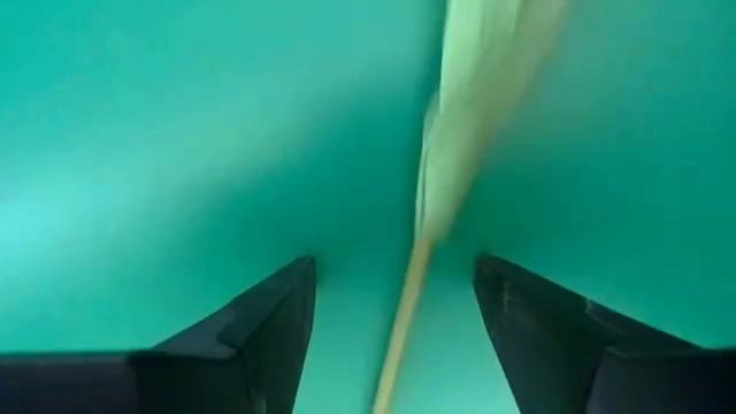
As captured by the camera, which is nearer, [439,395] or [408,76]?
[408,76]

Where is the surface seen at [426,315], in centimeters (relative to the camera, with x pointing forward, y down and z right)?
(11.6, 3.4, 1.8)

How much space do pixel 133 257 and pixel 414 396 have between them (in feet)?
0.326

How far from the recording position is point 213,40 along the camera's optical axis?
10.1 centimetres

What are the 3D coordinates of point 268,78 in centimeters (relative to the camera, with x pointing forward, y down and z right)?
(10.2, -3.5, -2.7)

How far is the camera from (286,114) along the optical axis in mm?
104

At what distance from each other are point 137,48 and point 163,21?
0.035 feet

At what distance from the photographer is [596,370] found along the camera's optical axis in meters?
0.062

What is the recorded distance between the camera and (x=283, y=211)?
11.0 cm

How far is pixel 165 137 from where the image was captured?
4.17 inches

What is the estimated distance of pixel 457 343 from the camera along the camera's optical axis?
0.388 feet

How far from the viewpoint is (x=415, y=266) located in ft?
0.366

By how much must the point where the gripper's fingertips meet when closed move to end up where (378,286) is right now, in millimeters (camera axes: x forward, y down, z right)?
(5, 6, -7)

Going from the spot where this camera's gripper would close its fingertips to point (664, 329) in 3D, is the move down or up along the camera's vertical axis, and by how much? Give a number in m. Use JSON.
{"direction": "down", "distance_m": 0.021}

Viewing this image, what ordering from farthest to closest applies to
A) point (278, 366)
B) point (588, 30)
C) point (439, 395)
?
point (439, 395) > point (588, 30) > point (278, 366)

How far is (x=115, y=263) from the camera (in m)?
0.114

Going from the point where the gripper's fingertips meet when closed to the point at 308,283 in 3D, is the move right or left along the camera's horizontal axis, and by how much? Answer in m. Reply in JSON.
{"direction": "left", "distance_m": 0.024}

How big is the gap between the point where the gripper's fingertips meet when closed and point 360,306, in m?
0.019

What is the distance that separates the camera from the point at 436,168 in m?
0.107

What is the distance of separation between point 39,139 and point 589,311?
14.6 centimetres

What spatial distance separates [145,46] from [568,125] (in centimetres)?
12.0

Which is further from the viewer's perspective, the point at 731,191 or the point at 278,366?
the point at 731,191

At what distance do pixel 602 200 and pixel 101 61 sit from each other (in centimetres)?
14.8

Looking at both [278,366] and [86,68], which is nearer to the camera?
[278,366]

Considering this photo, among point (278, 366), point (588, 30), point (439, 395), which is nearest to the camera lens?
point (278, 366)

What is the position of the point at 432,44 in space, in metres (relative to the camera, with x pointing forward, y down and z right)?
(0.100, -0.044, 0.018)

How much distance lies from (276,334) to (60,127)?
94 millimetres
